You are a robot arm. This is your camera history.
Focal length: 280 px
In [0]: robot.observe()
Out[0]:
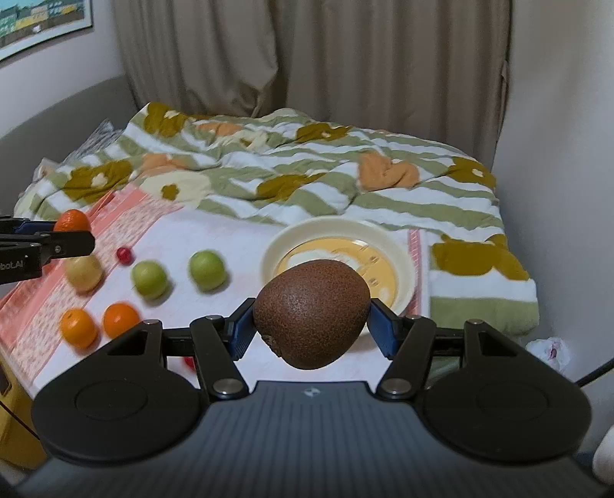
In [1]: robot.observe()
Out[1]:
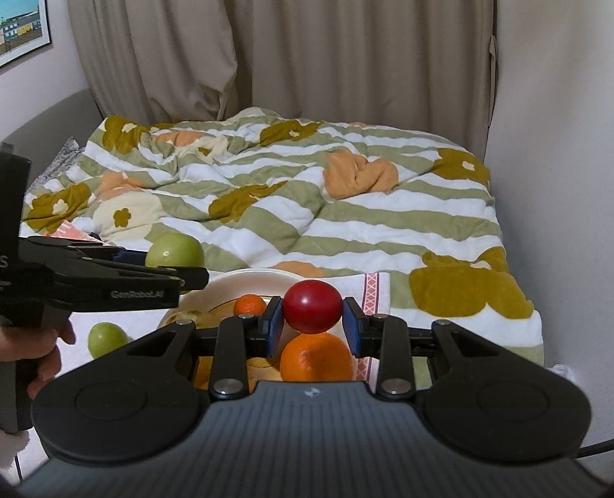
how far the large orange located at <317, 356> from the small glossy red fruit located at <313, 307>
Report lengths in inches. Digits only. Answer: 3
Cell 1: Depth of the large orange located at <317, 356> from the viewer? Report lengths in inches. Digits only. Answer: 8
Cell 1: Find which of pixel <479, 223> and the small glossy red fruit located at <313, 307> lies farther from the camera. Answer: pixel <479, 223>
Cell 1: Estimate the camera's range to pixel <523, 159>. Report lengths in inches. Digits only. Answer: 28
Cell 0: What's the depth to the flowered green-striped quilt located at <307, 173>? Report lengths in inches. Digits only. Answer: 37
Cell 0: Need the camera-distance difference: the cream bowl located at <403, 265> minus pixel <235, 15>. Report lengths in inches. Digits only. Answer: -26
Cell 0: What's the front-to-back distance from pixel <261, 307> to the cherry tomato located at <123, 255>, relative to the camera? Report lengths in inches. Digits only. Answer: 11
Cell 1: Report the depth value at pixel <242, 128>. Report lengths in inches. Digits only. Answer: 43
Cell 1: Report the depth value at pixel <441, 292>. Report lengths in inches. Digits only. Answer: 17
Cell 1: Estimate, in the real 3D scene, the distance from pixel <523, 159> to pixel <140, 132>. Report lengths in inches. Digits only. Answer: 56
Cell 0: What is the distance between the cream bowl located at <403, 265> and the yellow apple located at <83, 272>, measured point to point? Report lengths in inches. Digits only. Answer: 19
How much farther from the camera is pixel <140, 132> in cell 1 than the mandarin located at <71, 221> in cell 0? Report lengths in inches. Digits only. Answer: 32
